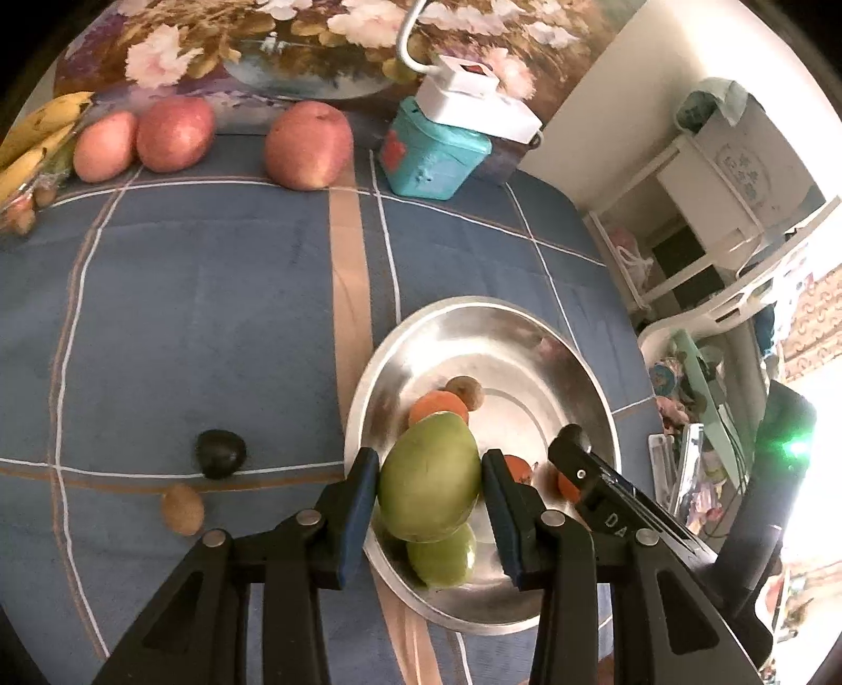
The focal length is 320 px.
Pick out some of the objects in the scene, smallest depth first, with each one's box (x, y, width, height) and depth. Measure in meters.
1. green fruit: [378, 412, 103, 130]; 0.097 m
2. black round fruit: [195, 429, 52, 51]; 0.129 m
3. green fruit: [407, 523, 69, 65]; 0.152 m
4. red apple: [264, 101, 89, 89]; 0.188 m
5. orange fruit: [408, 390, 60, 36]; 0.191 m
6. orange fruit: [504, 455, 29, 30]; 0.193 m
7. teal plastic container: [378, 96, 114, 104]; 0.239 m
8. stainless steel bowl: [345, 297, 274, 338]; 0.267 m

